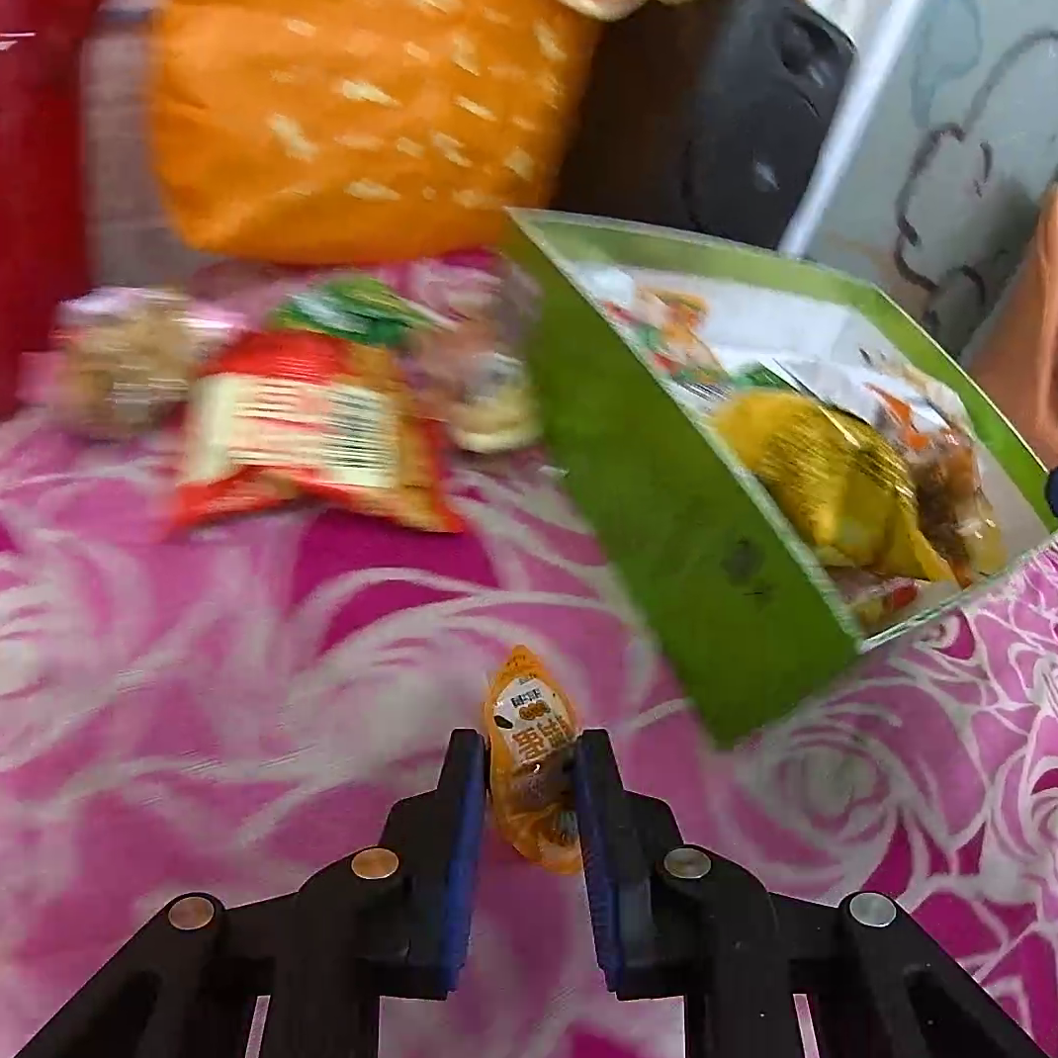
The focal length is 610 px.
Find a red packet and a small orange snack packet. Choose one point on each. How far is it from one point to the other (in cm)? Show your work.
Red packet: at (311, 435), depth ≈ 16.8 cm
Small orange snack packet: at (529, 732), depth ≈ 12.2 cm
Offset in the image plane ≈ 9.9 cm
Depth offset = 16.8 - 12.2 = 4.6 cm
Total distance = sqrt(offset in the image plane^2 + depth offset^2) = sqrt(9.9^2 + 4.6^2) = 10.9 cm
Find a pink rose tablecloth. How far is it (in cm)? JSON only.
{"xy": [35, 687], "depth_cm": 12.2}
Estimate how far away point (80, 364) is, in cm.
14.4
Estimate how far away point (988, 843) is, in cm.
16.9
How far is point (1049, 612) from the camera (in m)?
0.296
